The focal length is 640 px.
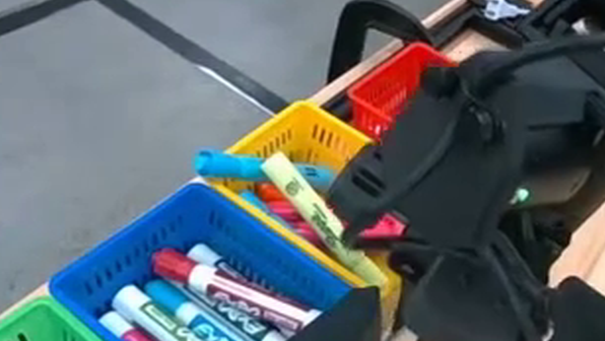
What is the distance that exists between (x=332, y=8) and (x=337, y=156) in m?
1.881

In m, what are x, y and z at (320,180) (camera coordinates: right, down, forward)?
(0.015, 0.008, 0.477)

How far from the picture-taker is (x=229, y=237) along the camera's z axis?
0.433 meters

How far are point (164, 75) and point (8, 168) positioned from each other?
497 mm

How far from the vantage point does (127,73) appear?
1.925m

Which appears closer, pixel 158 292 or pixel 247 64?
pixel 158 292

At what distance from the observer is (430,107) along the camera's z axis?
24.6 centimetres

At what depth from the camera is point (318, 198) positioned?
44.6 cm

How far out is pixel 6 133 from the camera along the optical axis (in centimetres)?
171.8

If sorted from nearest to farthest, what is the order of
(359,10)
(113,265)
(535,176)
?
(535,176) → (113,265) → (359,10)

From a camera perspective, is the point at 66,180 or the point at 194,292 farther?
the point at 66,180

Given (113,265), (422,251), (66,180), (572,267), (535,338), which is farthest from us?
(66,180)

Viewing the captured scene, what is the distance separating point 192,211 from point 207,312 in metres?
0.067

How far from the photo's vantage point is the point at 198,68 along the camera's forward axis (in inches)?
77.75

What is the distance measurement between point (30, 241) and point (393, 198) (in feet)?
4.560

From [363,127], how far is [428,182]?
0.914 feet

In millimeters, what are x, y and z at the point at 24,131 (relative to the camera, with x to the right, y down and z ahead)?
(-673, -93, 1728)

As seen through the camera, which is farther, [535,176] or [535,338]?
[535,338]

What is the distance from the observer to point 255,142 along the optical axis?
1.520ft

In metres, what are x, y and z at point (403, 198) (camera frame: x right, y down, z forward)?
(0.041, 0.011, 0.256)

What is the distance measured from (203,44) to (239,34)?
12.4 centimetres

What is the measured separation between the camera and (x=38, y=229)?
152.3 centimetres

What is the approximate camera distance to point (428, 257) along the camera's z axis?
333 millimetres
